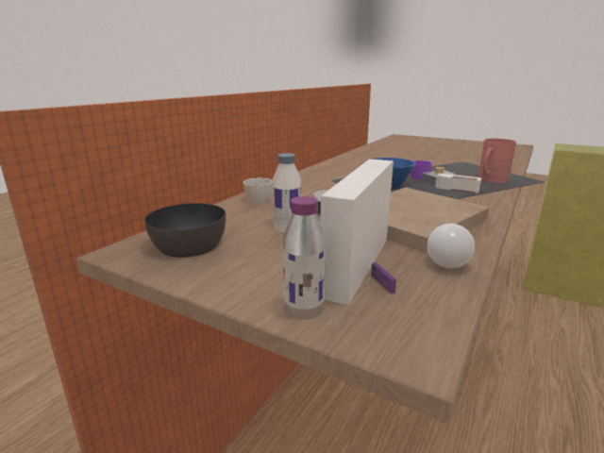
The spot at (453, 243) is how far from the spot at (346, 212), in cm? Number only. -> 19.5
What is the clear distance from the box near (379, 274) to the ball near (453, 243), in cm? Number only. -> 8.6
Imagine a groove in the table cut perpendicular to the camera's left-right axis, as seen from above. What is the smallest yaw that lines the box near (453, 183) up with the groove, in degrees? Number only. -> 62
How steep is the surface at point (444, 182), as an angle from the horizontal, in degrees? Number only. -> 90
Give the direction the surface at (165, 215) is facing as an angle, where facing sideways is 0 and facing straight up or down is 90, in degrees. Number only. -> 8
